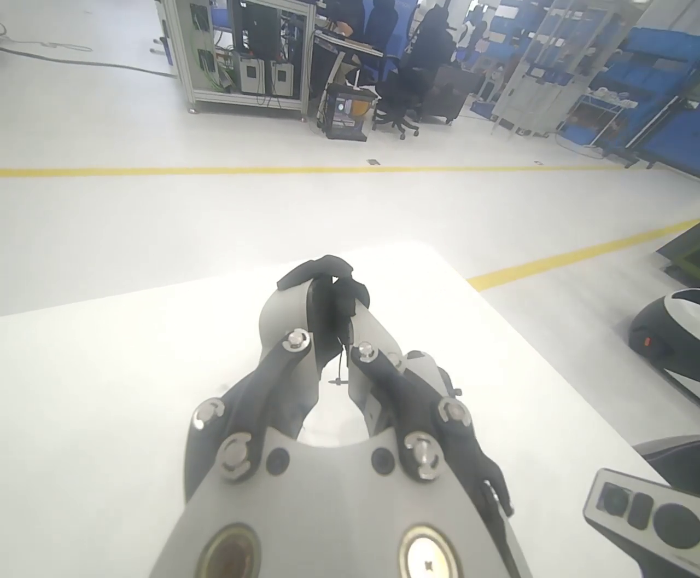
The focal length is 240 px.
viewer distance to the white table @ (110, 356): 29.5 cm
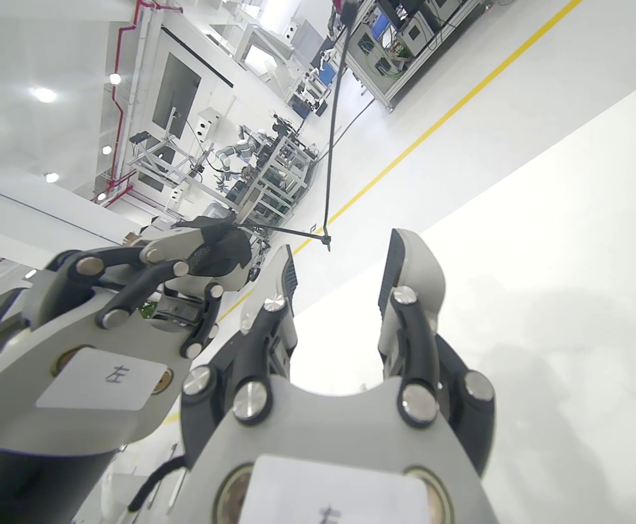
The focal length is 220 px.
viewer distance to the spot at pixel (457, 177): 130.5 cm
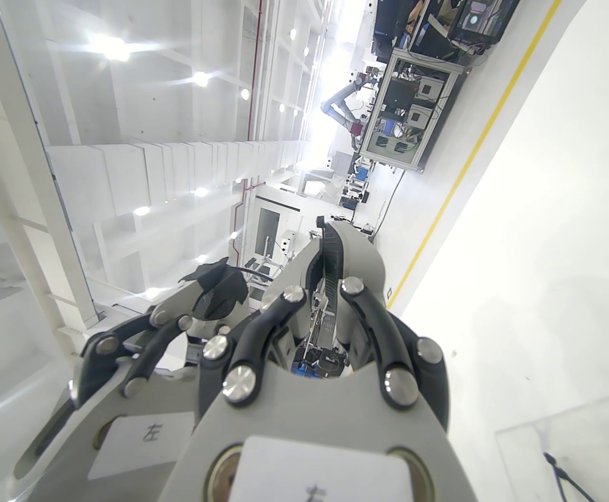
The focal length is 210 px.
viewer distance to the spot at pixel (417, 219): 260.8 cm
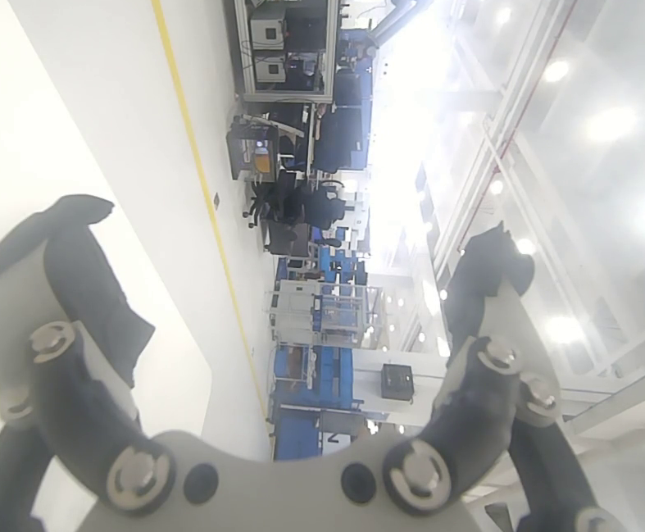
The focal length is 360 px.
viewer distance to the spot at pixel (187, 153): 225.2 cm
